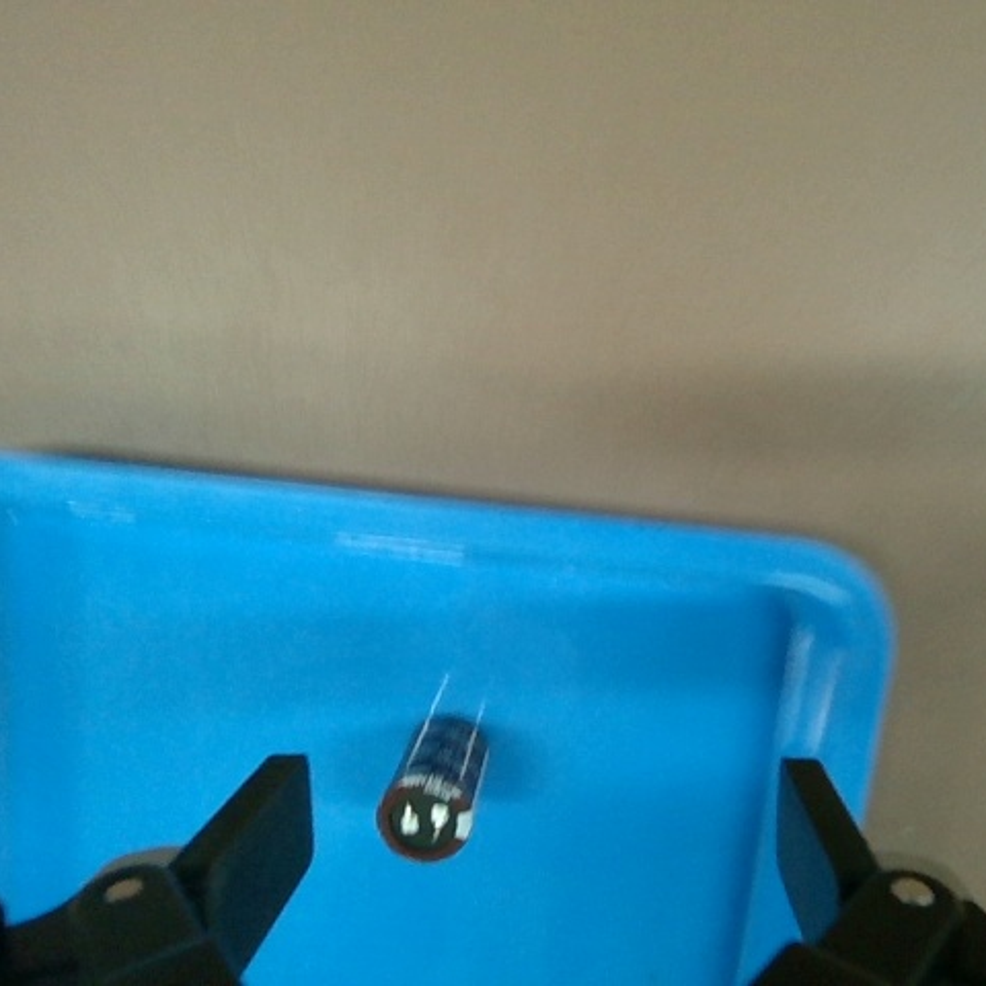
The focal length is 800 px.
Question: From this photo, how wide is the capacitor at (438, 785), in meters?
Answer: roughly 0.027 meters

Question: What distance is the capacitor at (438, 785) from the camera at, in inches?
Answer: roughly 9.8 inches

